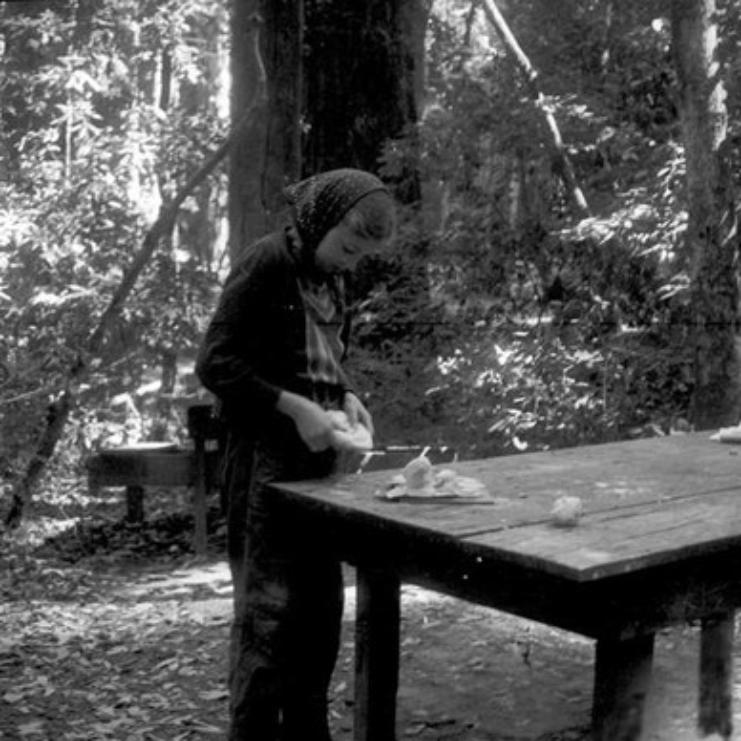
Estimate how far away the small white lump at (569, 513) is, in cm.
319.7
